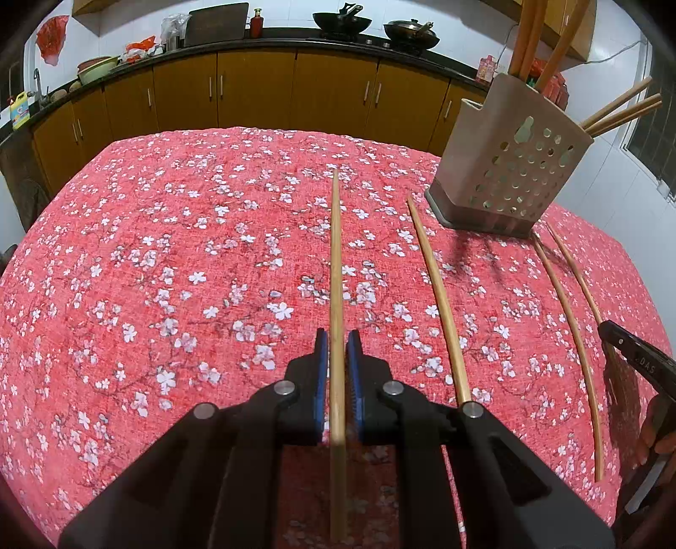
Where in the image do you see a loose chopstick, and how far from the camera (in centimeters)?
(440, 300), 15.8 centimeters

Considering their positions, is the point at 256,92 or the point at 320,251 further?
the point at 256,92

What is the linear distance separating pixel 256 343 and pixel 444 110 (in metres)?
1.444

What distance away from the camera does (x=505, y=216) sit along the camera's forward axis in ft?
0.687

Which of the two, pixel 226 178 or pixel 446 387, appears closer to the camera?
pixel 446 387

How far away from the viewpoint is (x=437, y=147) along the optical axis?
4.114 feet

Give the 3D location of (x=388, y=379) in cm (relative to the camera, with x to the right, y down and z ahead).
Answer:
(1.8, 3.6, 8.5)

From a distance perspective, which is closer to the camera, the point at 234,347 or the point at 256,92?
the point at 234,347

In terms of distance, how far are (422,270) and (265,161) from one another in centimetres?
18.2

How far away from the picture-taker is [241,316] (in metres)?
0.131

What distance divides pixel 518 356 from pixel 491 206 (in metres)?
0.132

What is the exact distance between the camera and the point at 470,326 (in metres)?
0.150

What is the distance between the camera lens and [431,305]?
0.156 metres

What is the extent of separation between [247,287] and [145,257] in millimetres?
82

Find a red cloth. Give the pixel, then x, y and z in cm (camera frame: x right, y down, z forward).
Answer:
(169, 262), at (-10.9, -0.9, 14.4)

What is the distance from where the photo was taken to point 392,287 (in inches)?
6.29

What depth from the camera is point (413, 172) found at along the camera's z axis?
0.874 ft

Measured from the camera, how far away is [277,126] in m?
1.140

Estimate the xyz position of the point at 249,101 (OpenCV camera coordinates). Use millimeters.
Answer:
(-425, -848, 1009)

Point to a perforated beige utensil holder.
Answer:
(511, 169)
